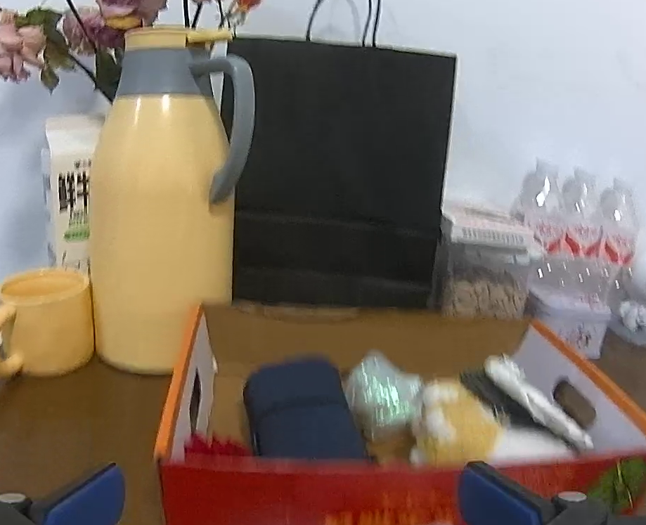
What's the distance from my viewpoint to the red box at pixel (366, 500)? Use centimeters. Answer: About 25.9 cm
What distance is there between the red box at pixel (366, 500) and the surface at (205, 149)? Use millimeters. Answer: About 312 mm
